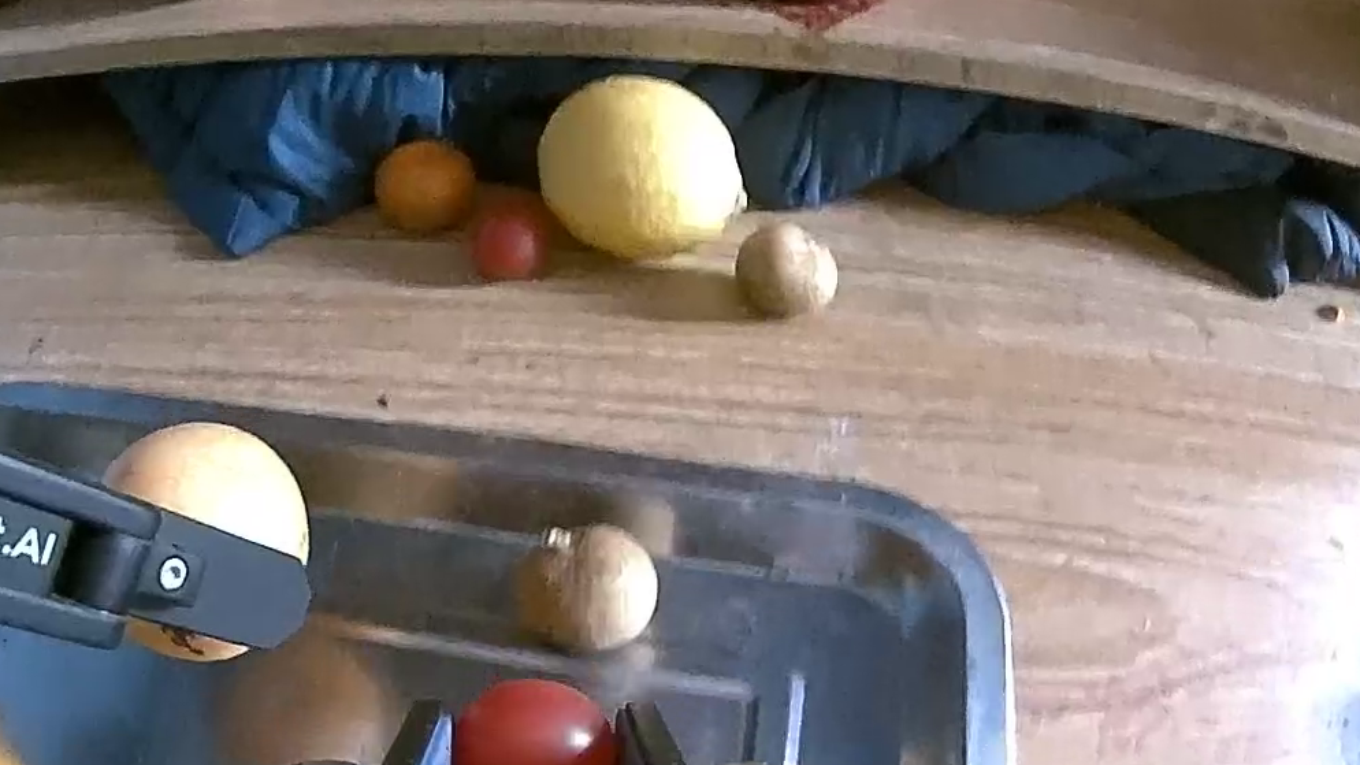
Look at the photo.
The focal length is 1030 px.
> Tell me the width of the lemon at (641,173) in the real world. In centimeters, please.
6.0 centimeters
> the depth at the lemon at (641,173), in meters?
0.283 meters
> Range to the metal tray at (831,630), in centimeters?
22.4 centimeters
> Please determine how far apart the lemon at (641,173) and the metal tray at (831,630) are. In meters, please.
0.140 meters
